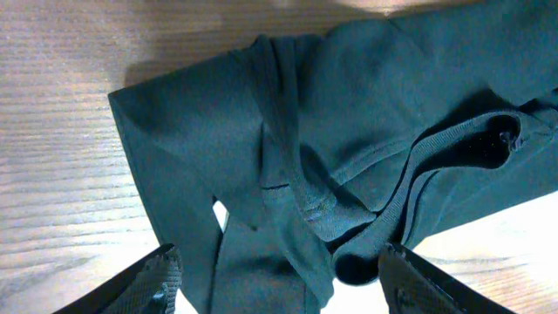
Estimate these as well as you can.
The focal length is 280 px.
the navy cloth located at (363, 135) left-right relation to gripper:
Right
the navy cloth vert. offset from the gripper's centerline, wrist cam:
Up: 1.6 centimeters
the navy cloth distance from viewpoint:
15.2 centimeters
